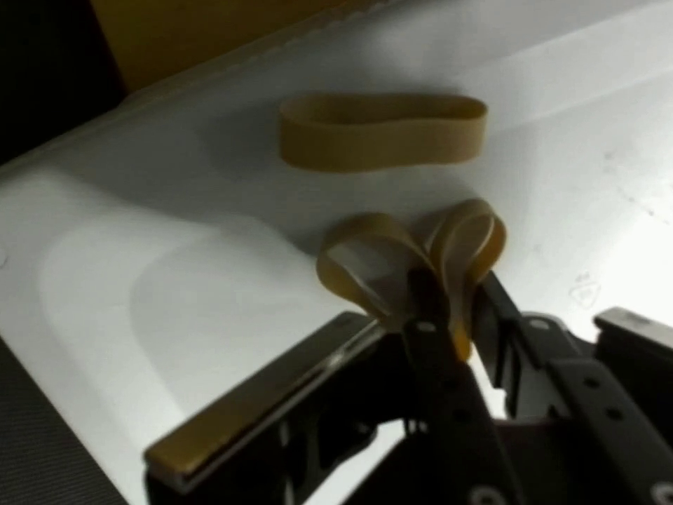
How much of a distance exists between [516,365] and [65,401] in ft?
0.542

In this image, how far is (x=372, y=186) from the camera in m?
0.160

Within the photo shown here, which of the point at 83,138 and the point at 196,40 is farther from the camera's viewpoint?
the point at 196,40

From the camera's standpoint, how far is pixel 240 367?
0.626ft

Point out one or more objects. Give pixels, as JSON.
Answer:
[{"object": "rubber band", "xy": [493, 246]}]

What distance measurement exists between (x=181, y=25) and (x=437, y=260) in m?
0.221

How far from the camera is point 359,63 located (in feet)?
0.469

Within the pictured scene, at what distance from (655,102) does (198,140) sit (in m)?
0.133

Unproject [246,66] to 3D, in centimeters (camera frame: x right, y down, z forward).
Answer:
(-2.6, -5.3, 14.9)

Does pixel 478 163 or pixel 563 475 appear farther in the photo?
pixel 478 163

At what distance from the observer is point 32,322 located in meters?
0.183

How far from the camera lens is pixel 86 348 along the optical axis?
0.619 feet

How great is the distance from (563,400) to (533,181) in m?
0.083

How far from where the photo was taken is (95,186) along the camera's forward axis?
0.164 m

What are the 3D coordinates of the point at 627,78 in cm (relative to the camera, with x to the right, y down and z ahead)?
(8.1, -4.9, 13.9)

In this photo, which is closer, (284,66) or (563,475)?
(563,475)

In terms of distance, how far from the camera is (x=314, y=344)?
0.120m

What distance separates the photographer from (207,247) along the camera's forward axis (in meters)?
0.172
